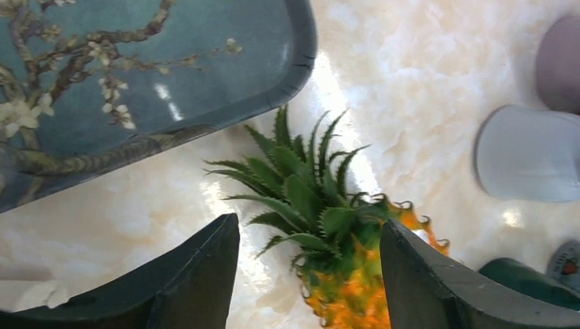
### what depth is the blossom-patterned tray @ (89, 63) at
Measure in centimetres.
Approx. 24.0 cm.

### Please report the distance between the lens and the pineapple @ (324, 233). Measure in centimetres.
Approx. 23.9 cm.

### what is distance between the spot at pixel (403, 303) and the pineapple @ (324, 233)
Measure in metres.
Approx. 0.129 m.

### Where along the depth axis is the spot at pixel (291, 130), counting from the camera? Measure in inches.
Approx. 11.5 in.

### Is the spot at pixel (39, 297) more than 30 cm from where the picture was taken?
No.

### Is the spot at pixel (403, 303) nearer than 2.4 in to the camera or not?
No.

